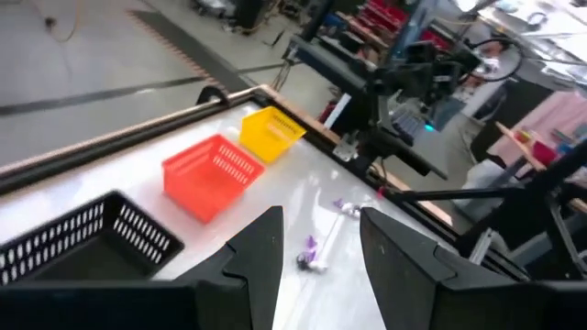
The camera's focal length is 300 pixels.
### Does the spot at x=319, y=45 appear deeper in the image than the spot at x=104, y=25?
No.

### Does the spot at x=489, y=96 appear deeper in the image than the spot at x=225, y=251?
Yes.

### Does the spot at x=164, y=263 appear deeper in the image than the spot at x=92, y=22?
No.

### Say how far the spot at x=319, y=45 is from the spot at x=225, y=251. A rough figure will do.
1.3 m.

